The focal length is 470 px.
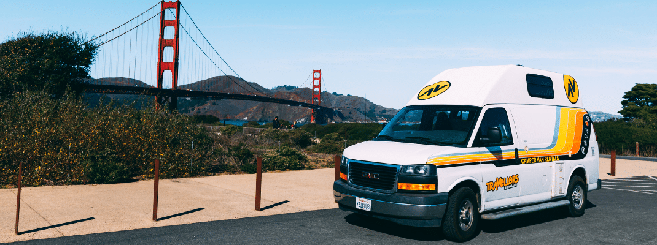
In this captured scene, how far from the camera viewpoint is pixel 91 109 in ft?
47.6

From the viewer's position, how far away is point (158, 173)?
24.6 feet

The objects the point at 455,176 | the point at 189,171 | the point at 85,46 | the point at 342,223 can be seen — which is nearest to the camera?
the point at 455,176

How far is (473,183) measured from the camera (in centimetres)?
677

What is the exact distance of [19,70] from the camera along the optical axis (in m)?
23.8

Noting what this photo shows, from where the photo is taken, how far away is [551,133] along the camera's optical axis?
26.5ft

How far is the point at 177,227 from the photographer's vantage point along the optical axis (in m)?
7.15

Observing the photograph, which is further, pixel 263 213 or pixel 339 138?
pixel 339 138

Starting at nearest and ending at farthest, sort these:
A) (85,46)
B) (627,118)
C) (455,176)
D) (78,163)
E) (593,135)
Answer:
(455,176), (593,135), (78,163), (85,46), (627,118)

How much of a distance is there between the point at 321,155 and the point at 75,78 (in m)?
16.4

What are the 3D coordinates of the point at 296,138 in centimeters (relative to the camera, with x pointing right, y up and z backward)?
(-192, -97, -2795)

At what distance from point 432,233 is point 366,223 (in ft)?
3.63

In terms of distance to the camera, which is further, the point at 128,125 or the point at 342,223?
the point at 128,125

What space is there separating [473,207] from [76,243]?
17.7 feet

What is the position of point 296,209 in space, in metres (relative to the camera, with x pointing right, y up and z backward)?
(-0.63, -1.69, -9.12)

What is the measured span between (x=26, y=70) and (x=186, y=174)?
16455mm

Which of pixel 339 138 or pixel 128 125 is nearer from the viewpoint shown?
pixel 128 125

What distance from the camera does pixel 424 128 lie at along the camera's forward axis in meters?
7.67

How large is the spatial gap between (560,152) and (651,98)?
209 ft

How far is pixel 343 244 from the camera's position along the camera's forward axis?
6301 mm

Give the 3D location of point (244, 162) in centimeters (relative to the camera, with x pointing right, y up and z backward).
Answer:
(-297, -139, -1655)

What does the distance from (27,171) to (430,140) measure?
9420 mm

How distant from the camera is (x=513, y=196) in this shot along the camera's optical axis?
24.0ft
